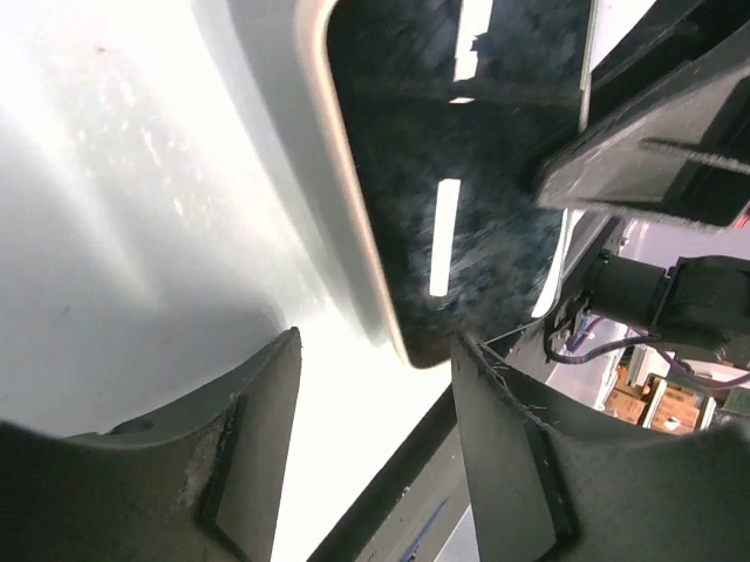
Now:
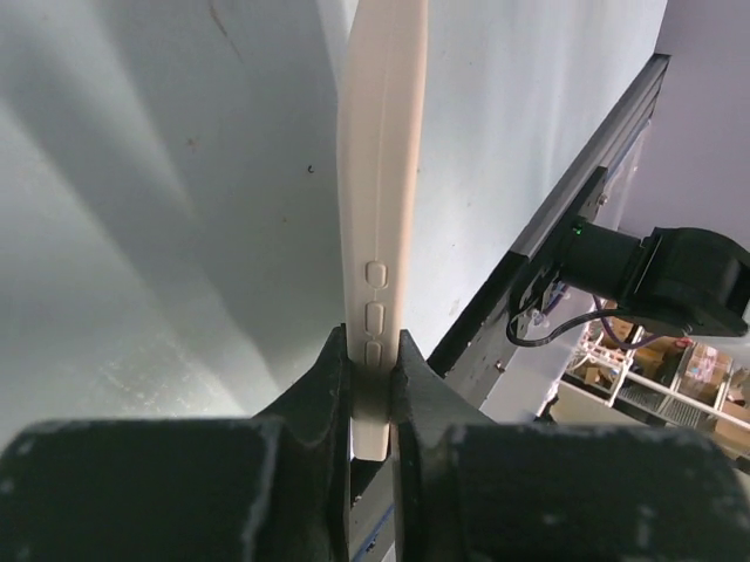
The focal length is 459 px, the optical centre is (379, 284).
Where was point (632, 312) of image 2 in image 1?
[663, 338]
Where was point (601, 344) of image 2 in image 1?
hidden
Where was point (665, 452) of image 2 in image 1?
on the gripper
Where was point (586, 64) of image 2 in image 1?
hidden
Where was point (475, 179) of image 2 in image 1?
hidden
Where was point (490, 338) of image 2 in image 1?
[527, 354]
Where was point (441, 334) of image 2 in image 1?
hidden
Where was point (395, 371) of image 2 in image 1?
on the gripper
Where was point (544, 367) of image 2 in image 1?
hidden
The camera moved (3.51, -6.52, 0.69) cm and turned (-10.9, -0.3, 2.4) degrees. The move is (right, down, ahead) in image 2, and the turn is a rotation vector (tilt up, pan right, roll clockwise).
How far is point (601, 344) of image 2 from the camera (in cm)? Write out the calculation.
Same point in image 1: hidden, so can't triangulate
Depth by eye ≈ 389.8 cm
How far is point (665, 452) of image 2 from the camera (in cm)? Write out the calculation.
Same point in image 1: it moves with the camera, so can't triangulate
Depth by eye ≈ 3.2 cm
